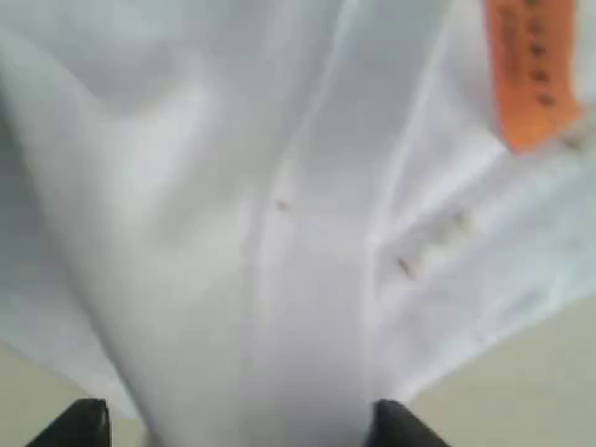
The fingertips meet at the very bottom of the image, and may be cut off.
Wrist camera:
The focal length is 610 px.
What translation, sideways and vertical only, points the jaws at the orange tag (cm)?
right: 7.1, then up: 7.4
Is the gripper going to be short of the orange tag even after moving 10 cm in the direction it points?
nope
